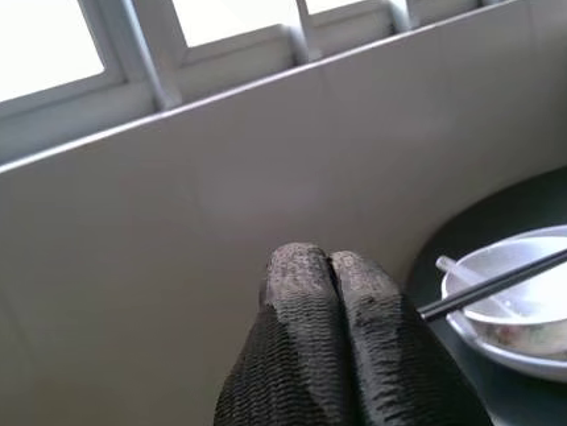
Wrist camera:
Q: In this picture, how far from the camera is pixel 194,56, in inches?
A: It's roughly 23.3 in from the lens.
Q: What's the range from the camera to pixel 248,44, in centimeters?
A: Somewhere near 62.7 cm.
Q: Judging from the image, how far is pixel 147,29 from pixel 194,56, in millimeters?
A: Around 69 mm, point to point.
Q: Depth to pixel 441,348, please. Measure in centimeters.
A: Close to 6.9 cm.
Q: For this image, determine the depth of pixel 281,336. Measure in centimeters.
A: 6.8 cm from the camera.
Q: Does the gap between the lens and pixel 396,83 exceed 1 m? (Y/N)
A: N.
